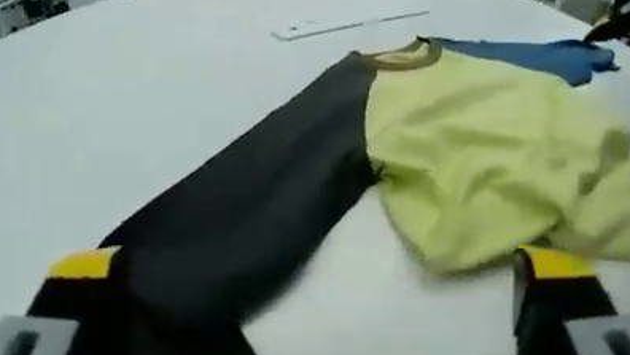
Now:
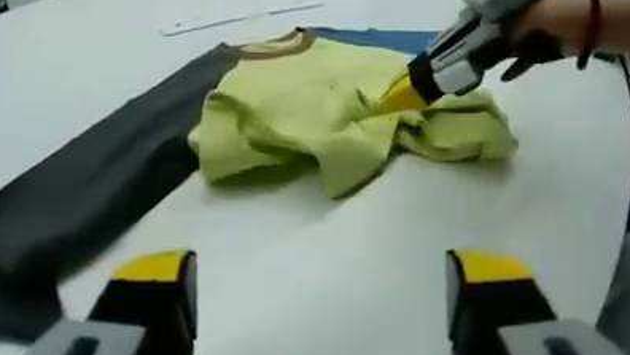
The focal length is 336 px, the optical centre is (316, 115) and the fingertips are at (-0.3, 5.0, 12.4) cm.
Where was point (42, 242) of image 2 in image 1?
[219, 283]
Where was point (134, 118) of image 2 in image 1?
[287, 131]
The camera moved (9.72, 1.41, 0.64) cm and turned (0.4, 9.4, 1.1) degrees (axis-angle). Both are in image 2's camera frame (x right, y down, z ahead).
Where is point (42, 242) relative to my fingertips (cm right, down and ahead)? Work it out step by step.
In image 1: (219, 283)
Lens distortion: too large to triangulate
Depth: about 14.9 cm
Right of the camera: about -17.6 cm
Down from the camera: about 8.1 cm
From the fingertips = (right, down, depth) - fingertips = (-17.6, 8.1, 14.9) - (-0.3, 5.0, 12.4) = (-17.3, 3.1, 2.5) cm
Would the fingertips close on that exact spot? no
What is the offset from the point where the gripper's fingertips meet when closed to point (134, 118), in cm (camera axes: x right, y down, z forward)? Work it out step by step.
In image 1: (287, 131)
Lens distortion: too large to triangulate
Depth: about 27.8 cm
Right of the camera: about -16.8 cm
Down from the camera: about 0.3 cm
From the fingertips = (right, down, depth) - fingertips = (-16.8, 0.3, 27.8) - (-0.3, 5.0, 12.4) = (-16.5, -4.7, 15.4) cm
Would the fingertips close on that exact spot? no
